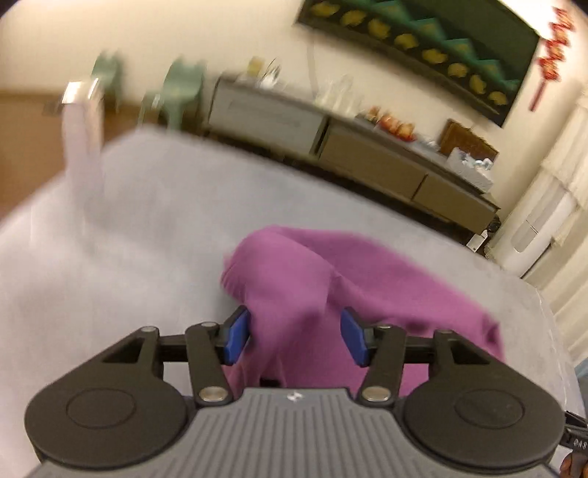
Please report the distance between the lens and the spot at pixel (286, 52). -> It's roughly 1.43 m from the lens.
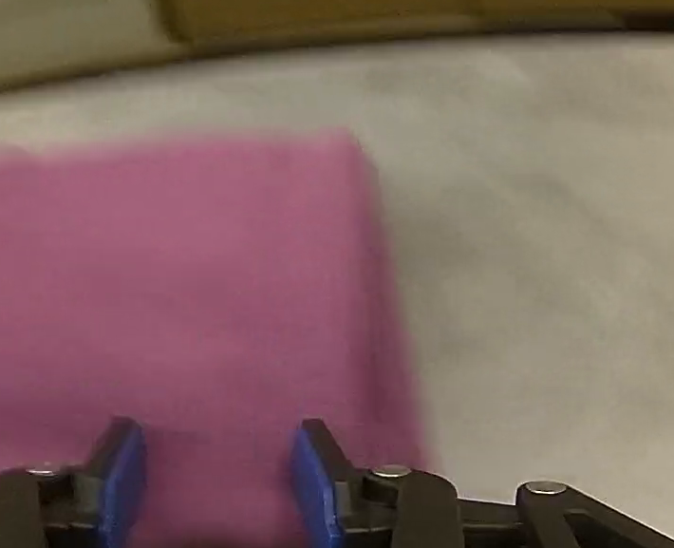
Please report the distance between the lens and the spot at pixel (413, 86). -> It's roughly 0.45 m from the lens.
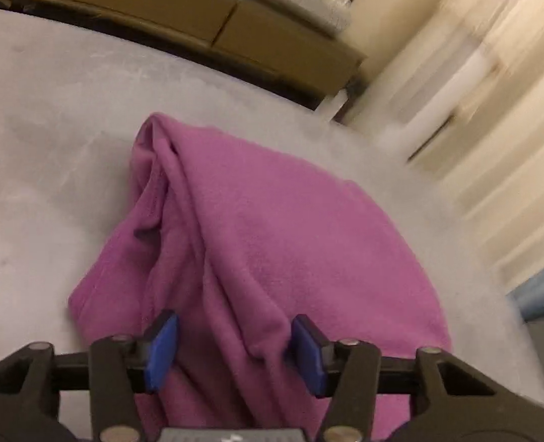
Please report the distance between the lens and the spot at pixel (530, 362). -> It's roughly 0.42 m from the lens.
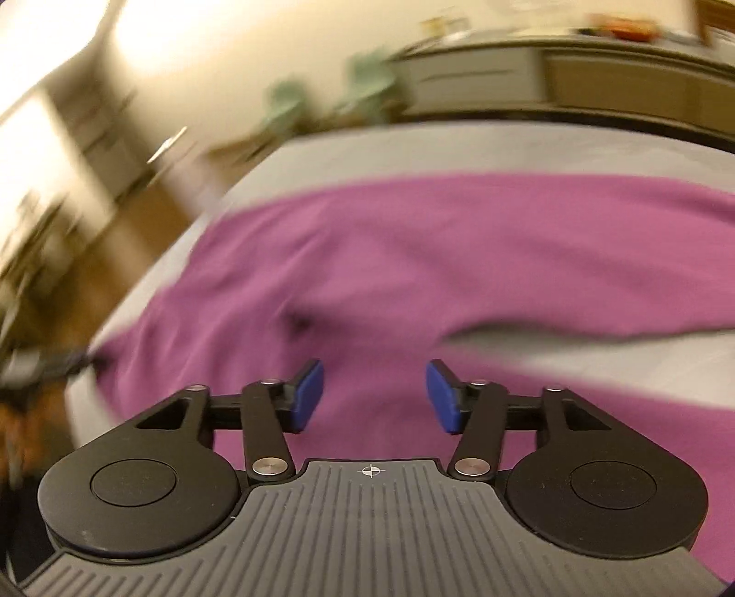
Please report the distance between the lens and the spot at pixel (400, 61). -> It's roughly 1.33 m from the lens.
